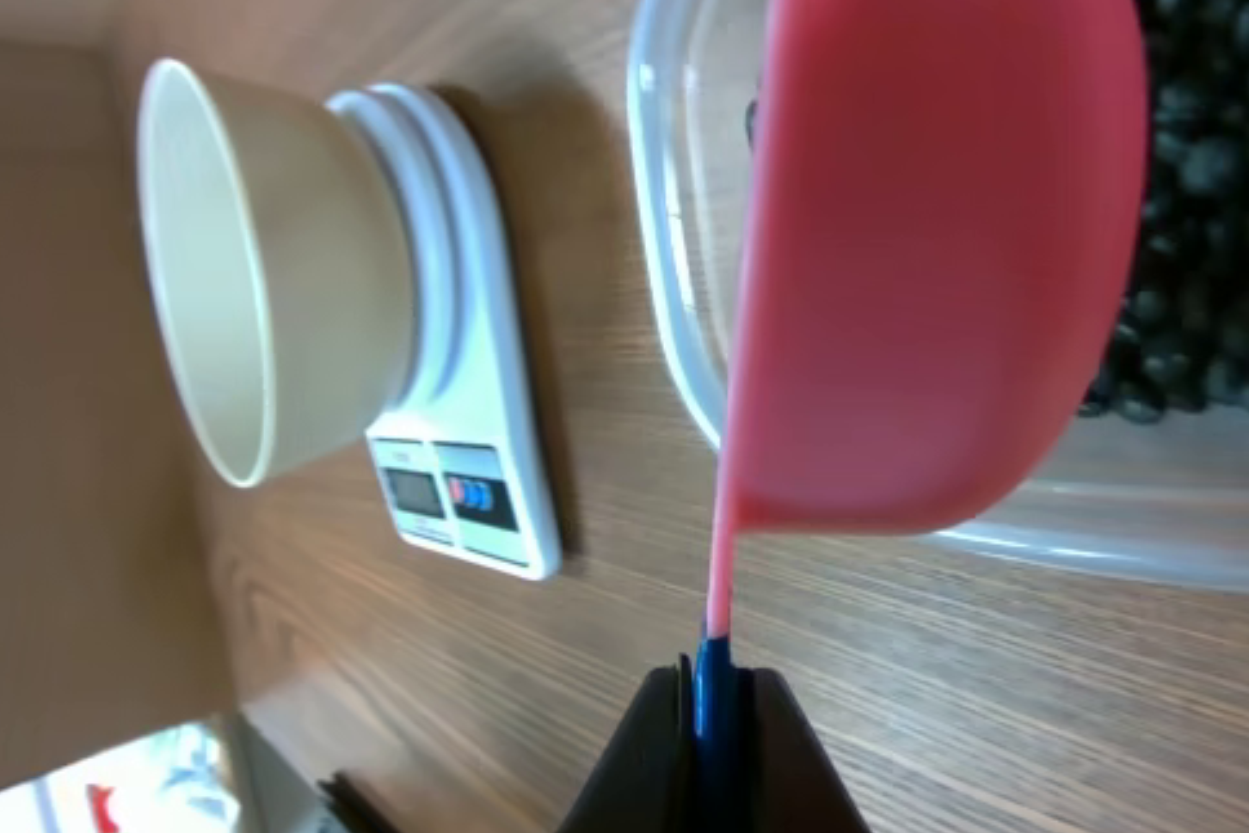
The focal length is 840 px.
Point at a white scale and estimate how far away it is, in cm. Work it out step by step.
Pixel: (455, 439)
Edges: (391, 85), (476, 563)
Span in the image = √((476 − 391)² + (563 − 85)²) = 485 px
Actual span ≈ 21.5 cm
Depth = focal length × actual span ÷ span in the image = 840 × 21.5 ÷ 485 = 37.2 cm
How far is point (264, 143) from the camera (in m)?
0.28
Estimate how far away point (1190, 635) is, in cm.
17.8
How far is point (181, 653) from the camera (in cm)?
97.8
